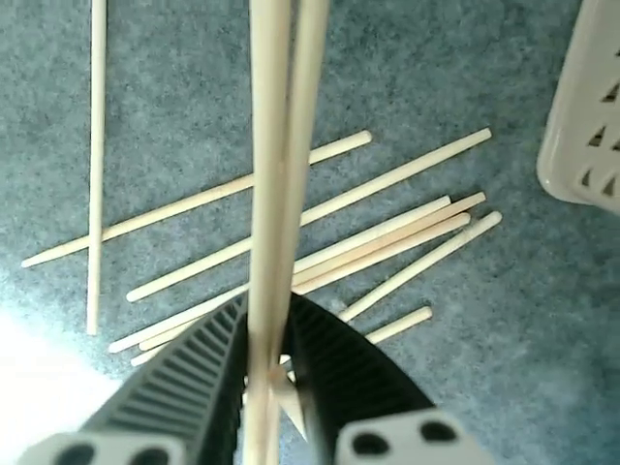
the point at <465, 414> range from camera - 0.238 meters
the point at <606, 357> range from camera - 0.224 meters
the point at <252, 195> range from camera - 0.214 meters
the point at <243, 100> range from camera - 0.202 meters
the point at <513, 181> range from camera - 0.202 meters
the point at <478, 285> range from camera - 0.217 meters
